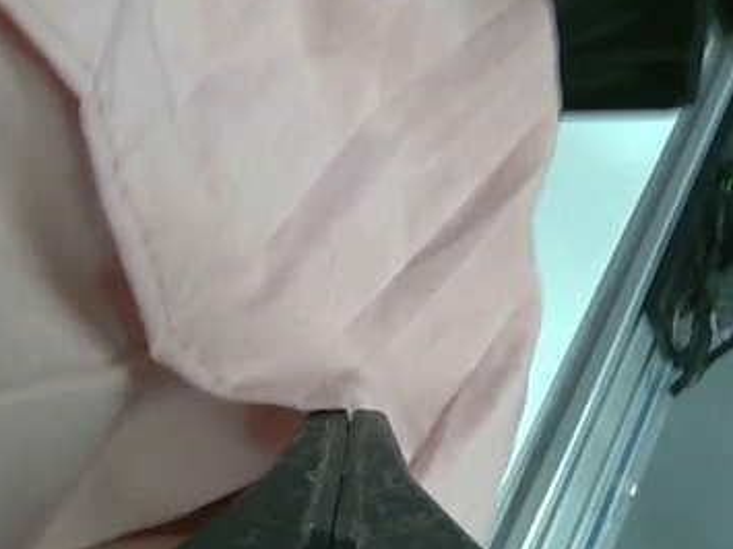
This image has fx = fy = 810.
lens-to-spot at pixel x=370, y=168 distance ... 184mm
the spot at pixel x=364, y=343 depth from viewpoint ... 171mm
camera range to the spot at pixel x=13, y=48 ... 113mm
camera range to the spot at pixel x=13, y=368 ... 120mm
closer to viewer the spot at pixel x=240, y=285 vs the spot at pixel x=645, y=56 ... the spot at pixel x=240, y=285
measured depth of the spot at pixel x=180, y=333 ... 140mm
